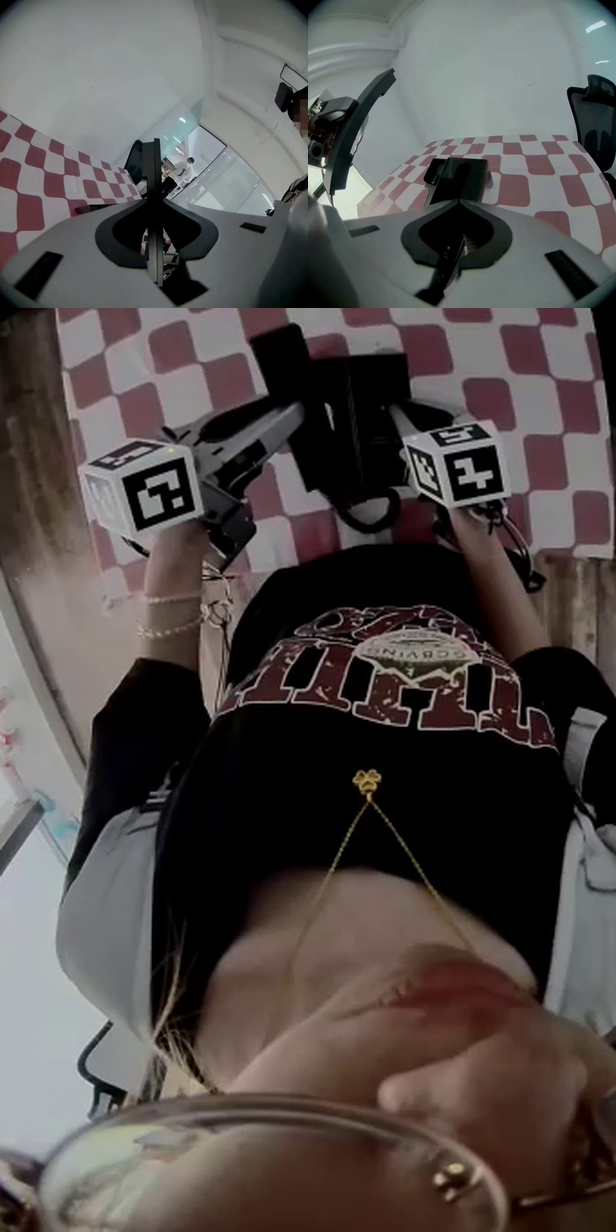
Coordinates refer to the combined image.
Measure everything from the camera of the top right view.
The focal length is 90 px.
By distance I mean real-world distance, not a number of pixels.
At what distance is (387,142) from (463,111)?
3.616ft

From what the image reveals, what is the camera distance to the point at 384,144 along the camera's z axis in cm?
101.5

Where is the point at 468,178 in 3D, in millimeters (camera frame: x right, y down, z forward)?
(9, 33, 121)

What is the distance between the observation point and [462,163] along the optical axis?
0.460 ft

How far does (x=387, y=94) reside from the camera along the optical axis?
3.147 ft

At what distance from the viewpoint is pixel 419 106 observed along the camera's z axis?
1108 millimetres

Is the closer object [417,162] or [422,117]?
[417,162]

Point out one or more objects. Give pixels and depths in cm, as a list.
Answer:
- telephone (461,180): 12.4 cm
- handset (434,172): 16.2 cm
- checkered cloth (531,181): 17.6 cm

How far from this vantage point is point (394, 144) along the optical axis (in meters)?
1.152

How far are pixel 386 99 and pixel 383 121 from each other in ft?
1.095

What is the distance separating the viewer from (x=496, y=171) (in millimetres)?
233

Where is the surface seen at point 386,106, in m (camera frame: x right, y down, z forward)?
(-1.080, -0.684, 0.976)

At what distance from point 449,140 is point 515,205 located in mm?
486

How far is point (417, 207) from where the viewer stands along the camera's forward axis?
0.195m

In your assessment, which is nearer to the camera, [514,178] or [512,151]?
[514,178]

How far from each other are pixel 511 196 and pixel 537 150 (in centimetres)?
19.8

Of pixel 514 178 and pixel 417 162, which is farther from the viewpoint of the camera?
pixel 417 162

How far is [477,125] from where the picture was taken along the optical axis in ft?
3.241
